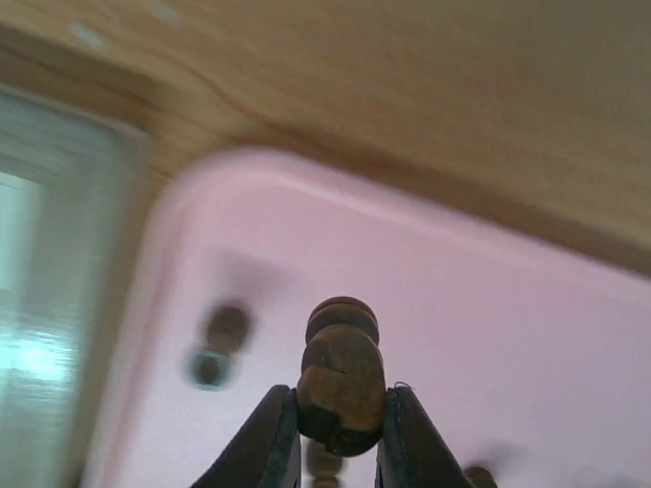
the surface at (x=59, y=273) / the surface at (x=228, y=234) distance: 5 cm
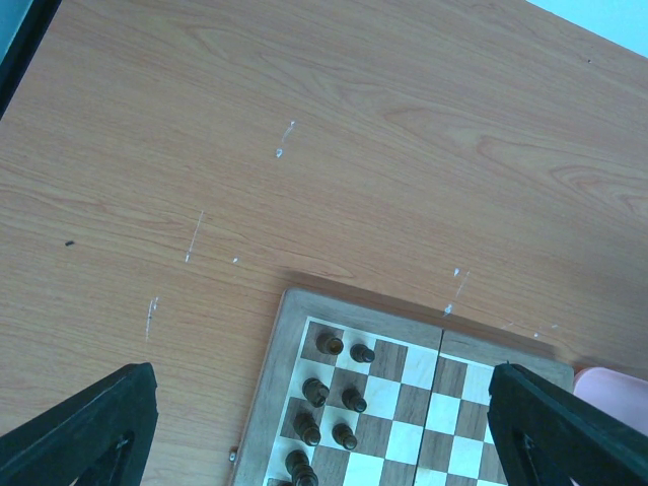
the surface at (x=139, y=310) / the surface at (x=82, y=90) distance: 20 cm
